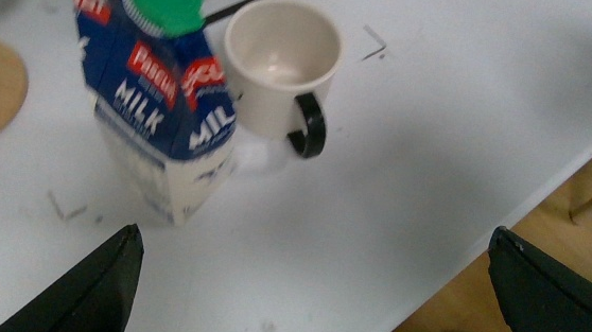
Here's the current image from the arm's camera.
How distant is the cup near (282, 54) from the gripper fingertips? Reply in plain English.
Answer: The cup near (282, 54) is 30.0 centimeters away.
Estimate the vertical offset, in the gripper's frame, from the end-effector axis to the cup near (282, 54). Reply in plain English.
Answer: It's 5.6 centimeters down in the gripper's frame.
